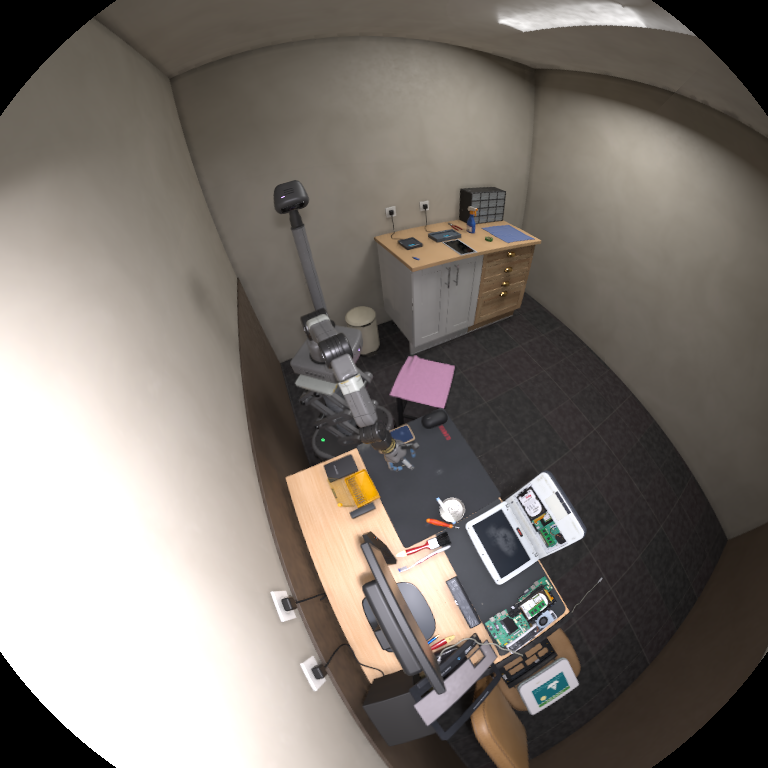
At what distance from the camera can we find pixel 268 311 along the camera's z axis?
207.8 cm

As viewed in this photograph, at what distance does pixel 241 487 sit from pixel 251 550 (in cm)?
19.3

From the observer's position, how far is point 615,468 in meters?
1.555

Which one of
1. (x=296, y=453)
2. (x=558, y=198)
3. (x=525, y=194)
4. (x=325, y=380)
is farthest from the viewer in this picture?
(x=525, y=194)

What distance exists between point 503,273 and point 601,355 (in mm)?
1309

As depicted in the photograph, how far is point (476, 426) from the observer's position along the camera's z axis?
193.4cm

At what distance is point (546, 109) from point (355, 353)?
2.739 metres

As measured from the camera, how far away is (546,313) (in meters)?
2.630

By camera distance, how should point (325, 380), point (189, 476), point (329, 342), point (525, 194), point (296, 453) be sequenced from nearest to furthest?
1. point (189, 476)
2. point (329, 342)
3. point (325, 380)
4. point (296, 453)
5. point (525, 194)

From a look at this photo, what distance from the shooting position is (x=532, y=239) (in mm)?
1867

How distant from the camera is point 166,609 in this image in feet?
0.697

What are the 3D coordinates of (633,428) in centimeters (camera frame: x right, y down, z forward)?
(211.6, 37.7, 171.2)

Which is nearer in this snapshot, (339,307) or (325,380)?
(325,380)

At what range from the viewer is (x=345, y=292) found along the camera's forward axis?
7.461 feet

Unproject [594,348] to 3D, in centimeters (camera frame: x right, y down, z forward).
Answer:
(207.7, -35.0, 223.2)

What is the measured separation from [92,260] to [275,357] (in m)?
2.094

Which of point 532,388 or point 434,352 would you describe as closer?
point 532,388

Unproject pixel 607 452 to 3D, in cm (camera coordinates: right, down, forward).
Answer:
(171.4, 52.5, 164.4)

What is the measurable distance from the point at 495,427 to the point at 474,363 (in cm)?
61.8

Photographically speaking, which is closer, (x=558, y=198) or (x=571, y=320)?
(x=558, y=198)

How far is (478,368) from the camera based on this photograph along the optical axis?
2.254 meters

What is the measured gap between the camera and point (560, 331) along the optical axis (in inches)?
96.50

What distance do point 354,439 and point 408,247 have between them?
1310 millimetres
